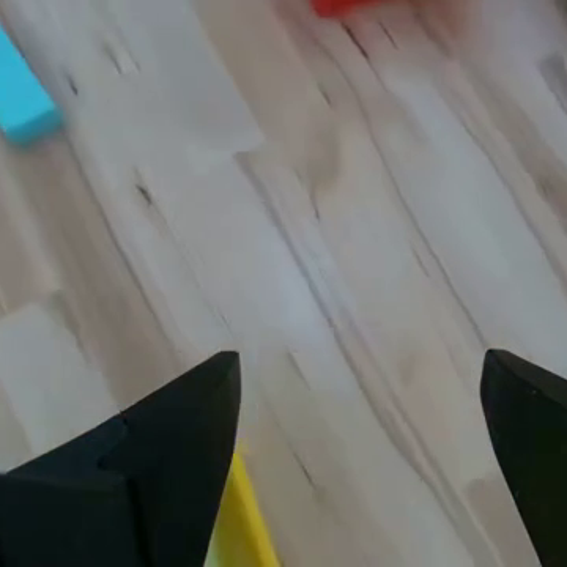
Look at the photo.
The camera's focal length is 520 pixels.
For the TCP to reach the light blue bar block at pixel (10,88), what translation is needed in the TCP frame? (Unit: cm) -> left: 16.8; up: 5.9; forward: 18.7
